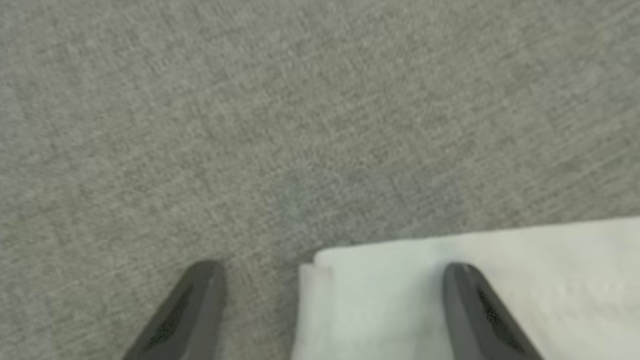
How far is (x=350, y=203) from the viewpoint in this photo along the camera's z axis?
0.094m

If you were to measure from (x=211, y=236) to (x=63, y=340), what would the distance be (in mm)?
30

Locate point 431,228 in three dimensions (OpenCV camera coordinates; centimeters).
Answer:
(1.9, 0.8, 9.4)

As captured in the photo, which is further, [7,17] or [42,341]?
[7,17]

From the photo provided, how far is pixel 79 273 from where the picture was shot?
9.1cm

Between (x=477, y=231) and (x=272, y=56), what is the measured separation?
0.159ft

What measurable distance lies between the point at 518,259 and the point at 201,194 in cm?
5.5

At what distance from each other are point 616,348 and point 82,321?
0.090 m

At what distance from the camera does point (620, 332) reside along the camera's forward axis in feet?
0.293

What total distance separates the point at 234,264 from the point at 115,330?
0.074 feet

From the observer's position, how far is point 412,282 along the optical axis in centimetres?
9.2

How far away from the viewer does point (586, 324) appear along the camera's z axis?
0.090 meters

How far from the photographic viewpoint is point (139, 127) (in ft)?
0.325

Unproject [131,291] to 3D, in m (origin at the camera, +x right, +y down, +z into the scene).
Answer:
(-0.032, 0.019, 0.090)

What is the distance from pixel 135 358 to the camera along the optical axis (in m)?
0.078

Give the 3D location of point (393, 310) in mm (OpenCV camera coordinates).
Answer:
(12, 22, 91)

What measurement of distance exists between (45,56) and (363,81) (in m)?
0.059

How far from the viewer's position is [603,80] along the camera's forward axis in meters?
0.101

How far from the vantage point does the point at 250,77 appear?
0.334ft
